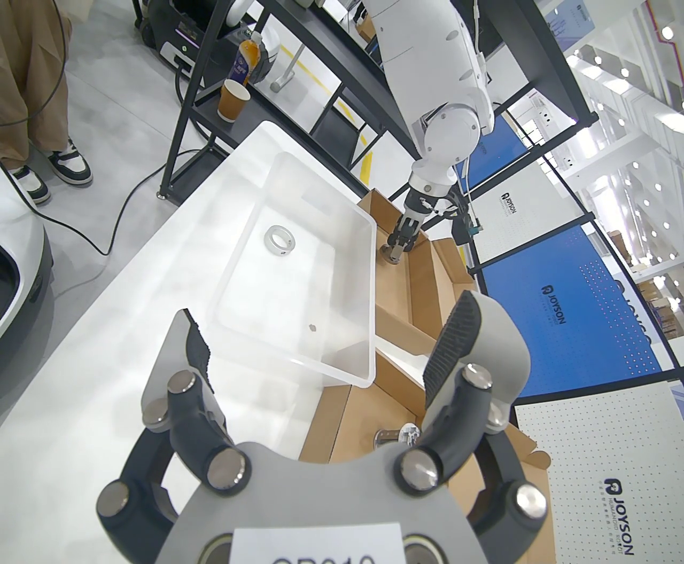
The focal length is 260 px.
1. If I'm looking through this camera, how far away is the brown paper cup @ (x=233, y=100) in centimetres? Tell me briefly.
Its depth is about 70.7 cm.
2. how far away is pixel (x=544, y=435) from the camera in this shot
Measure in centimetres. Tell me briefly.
Looks like 147.9 cm.
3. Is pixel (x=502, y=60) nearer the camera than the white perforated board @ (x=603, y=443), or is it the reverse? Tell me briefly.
The white perforated board @ (x=603, y=443) is closer to the camera.
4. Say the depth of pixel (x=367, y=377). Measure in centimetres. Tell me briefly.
I'd estimate 27.6 cm.
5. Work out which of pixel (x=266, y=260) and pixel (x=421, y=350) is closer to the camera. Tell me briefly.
The nearer one is pixel (x=266, y=260).
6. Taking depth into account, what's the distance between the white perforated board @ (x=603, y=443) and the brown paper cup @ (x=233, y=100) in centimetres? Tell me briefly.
I get 224.9 cm.
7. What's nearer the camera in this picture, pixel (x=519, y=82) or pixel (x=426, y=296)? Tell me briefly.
Pixel (x=426, y=296) is closer to the camera.
